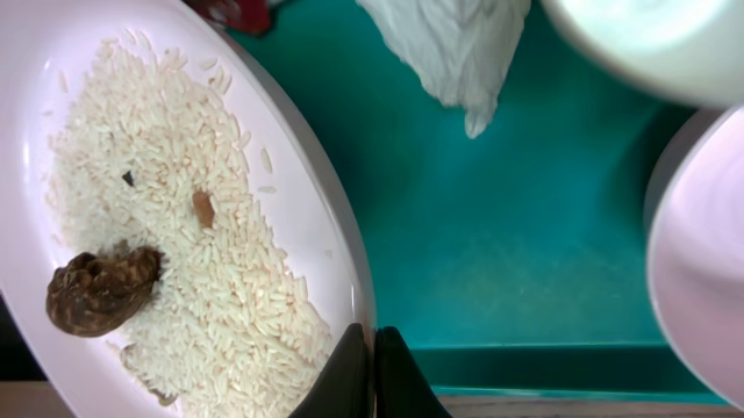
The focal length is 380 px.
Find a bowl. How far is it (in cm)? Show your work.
Location: (693, 214)
Edges: (694, 116), (694, 372)
Apparent size = 372 − 116 = 256 px
Actual size ≈ 8.1 cm
Depth = focal length × actual size / apparent size = 380 × 8.1 / 256 = 12.0 cm
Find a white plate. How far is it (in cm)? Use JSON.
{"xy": [84, 375], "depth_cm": 14.3}
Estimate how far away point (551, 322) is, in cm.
16.8
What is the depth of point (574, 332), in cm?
16.6
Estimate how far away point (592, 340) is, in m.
0.164
